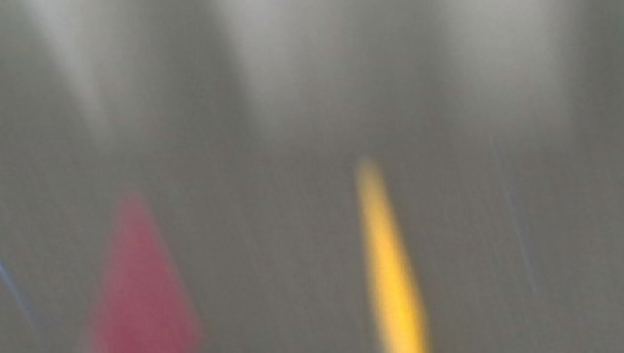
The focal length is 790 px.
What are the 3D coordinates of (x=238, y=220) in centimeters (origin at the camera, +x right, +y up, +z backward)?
(-4.3, -2.7, -46.1)

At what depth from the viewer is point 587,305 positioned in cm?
41.1

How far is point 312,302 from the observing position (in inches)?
16.63

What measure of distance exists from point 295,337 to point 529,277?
0.132 m

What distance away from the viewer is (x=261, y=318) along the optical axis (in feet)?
1.375

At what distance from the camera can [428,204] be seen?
45.5cm

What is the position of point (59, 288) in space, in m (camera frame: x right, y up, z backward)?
(-0.142, -0.064, -0.446)

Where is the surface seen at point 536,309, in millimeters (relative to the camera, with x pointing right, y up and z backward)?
(120, -71, -411)

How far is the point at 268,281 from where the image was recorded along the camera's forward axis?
1.422ft

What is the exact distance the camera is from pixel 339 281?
429mm

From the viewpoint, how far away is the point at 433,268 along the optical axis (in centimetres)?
42.9

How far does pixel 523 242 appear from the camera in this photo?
0.436 metres

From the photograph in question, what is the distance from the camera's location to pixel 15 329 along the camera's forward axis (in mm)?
430
